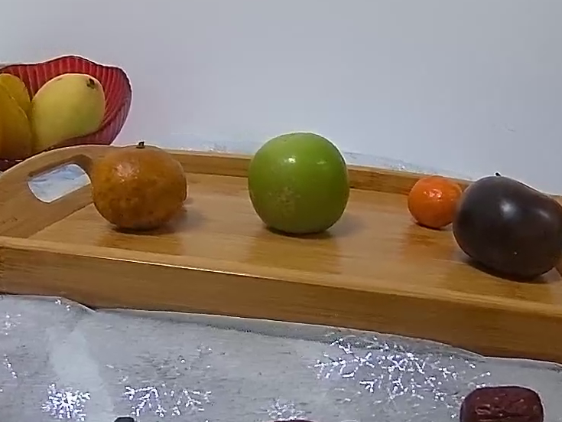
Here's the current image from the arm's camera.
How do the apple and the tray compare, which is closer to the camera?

the tray

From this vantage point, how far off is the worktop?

approximately 8.2 in

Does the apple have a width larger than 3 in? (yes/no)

no

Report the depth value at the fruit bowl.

approximately 22.3 in

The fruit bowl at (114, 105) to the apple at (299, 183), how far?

approximately 13.5 in

